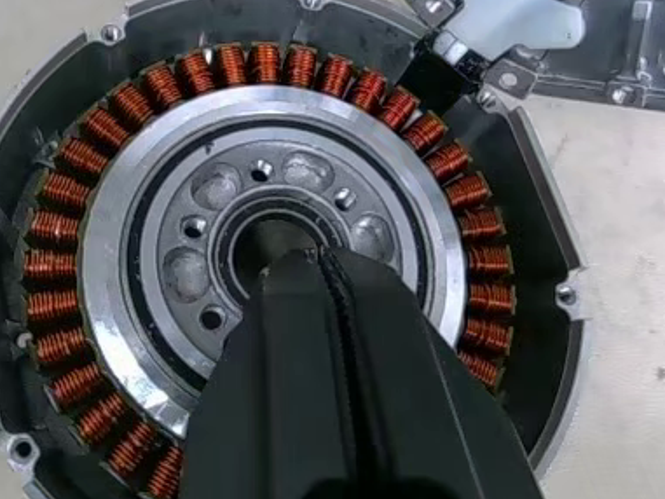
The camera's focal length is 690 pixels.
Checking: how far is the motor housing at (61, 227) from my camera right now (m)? 0.101 meters
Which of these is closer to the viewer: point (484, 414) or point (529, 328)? Point (484, 414)
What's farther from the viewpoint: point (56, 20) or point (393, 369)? Point (56, 20)
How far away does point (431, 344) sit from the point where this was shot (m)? 0.072 meters
